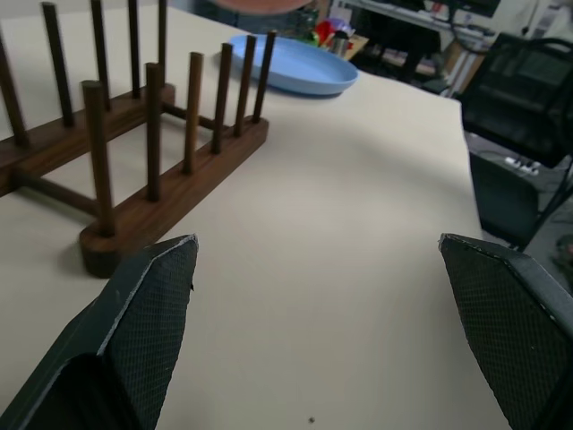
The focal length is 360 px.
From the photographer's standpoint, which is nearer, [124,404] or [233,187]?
[124,404]

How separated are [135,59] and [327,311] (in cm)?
24.6

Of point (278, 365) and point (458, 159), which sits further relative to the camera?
point (458, 159)

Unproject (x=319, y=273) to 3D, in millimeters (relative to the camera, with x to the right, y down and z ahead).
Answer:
(20, 34, 211)

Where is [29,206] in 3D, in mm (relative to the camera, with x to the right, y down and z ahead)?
(-145, -6, 198)

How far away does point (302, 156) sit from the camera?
32.3 centimetres

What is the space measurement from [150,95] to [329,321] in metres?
0.14

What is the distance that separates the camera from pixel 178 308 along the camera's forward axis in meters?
0.09

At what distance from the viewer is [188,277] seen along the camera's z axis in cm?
9.2

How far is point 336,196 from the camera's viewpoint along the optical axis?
0.28 metres

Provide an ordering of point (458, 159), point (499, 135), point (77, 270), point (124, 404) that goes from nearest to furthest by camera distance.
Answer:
point (124, 404) → point (77, 270) → point (458, 159) → point (499, 135)

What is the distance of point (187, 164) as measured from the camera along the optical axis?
222 millimetres

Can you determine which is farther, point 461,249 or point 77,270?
point 77,270

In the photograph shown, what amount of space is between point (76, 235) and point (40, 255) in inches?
0.80

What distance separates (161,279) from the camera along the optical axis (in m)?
0.08

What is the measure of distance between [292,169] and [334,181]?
1.46 inches

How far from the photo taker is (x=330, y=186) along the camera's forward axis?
0.29 m

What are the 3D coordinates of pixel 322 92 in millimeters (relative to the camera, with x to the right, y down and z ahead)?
(47, -160, 452)

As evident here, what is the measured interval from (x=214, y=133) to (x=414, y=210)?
174 mm

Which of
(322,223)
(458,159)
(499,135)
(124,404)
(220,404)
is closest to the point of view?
(124,404)

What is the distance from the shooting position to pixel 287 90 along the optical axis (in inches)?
17.54

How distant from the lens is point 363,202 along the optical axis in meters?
0.28

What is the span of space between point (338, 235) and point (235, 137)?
114mm
